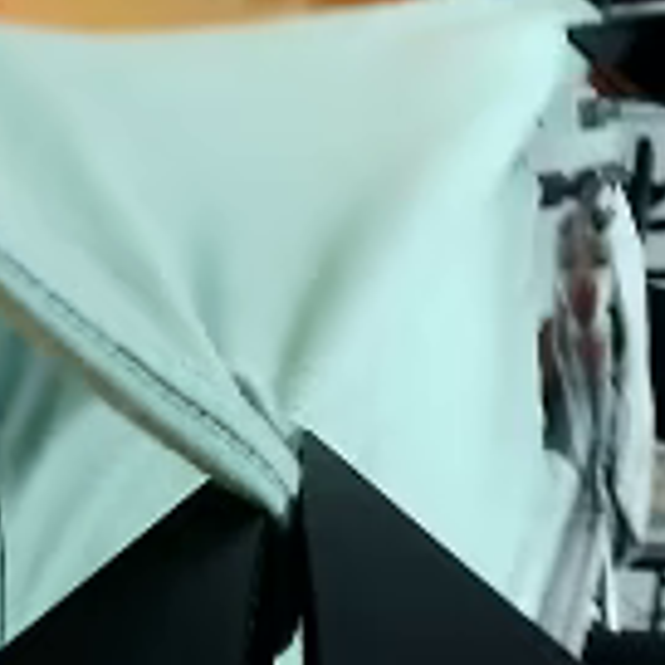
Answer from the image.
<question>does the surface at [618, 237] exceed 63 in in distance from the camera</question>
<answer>no</answer>
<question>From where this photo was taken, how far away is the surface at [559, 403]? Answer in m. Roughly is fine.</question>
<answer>0.92</answer>
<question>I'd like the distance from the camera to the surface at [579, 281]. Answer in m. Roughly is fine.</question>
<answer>0.96</answer>
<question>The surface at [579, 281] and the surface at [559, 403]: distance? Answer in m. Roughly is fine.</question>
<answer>0.11</answer>
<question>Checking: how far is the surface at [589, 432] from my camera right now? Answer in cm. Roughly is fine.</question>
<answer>101</answer>
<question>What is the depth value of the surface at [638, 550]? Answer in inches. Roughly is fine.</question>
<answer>43</answer>
